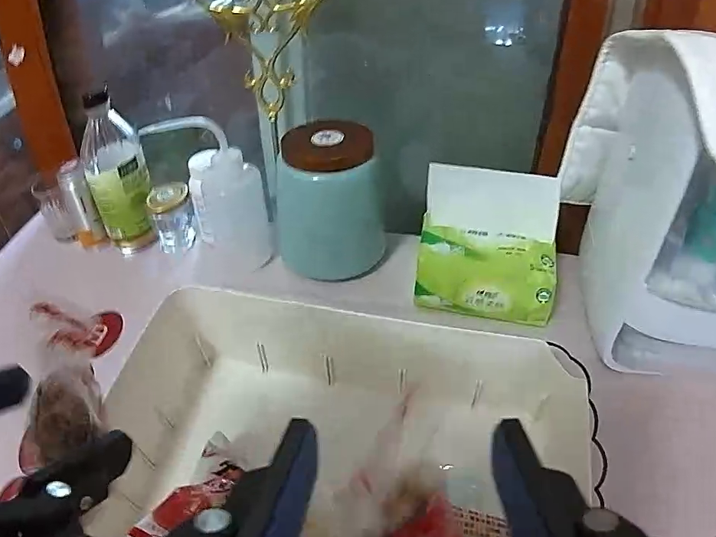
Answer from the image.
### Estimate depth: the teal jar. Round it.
That's 40cm.

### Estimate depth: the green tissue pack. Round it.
That's 41cm.

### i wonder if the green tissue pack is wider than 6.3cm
Yes

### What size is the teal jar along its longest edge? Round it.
That's around 16cm.

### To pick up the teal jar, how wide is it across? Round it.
10cm, roughly.

